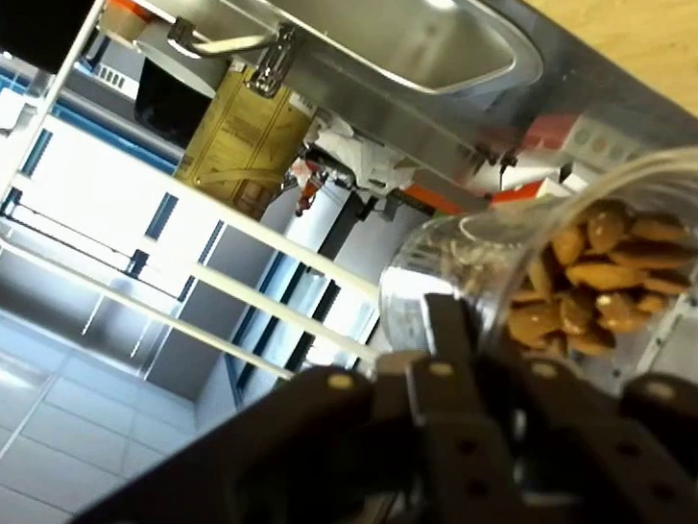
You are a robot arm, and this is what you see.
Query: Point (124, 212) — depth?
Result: Approximately 588.9 cm
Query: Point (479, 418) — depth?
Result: Approximately 10.6 cm
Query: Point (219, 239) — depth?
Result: Approximately 613.1 cm
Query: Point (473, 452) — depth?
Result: Approximately 9.6 cm
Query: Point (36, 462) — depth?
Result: Approximately 364.7 cm
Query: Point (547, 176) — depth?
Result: Approximately 106.0 cm
